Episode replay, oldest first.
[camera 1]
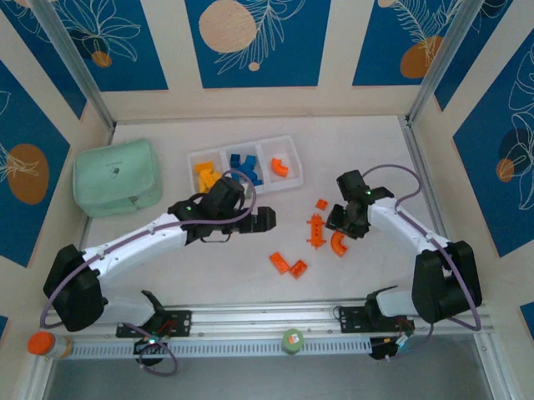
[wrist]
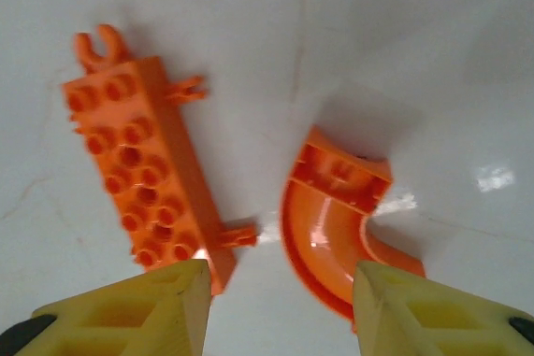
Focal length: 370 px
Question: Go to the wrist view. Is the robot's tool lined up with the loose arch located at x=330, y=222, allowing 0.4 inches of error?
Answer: Nope

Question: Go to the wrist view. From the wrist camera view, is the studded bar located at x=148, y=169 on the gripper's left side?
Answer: Yep

